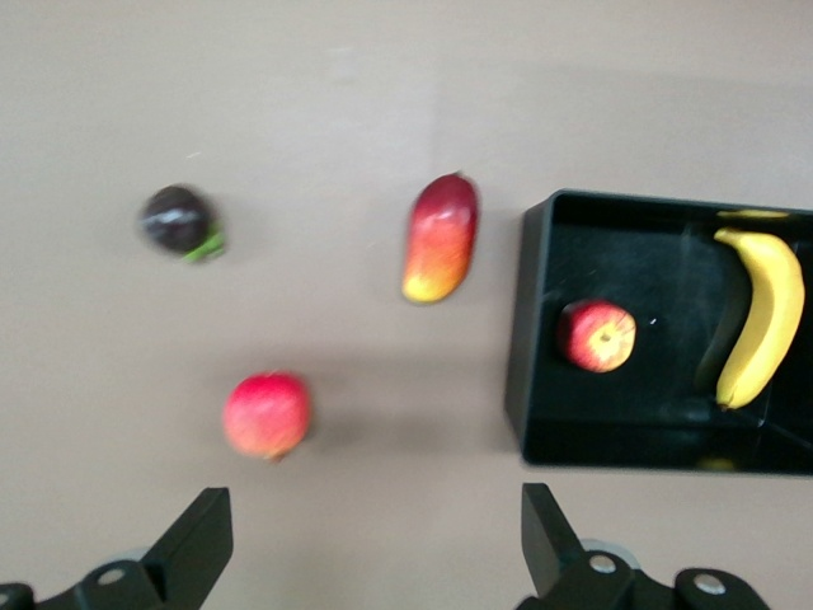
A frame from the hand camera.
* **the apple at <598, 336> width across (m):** 0.070
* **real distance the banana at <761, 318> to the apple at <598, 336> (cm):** 20.2
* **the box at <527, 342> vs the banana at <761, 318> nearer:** box
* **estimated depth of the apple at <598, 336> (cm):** 45.6
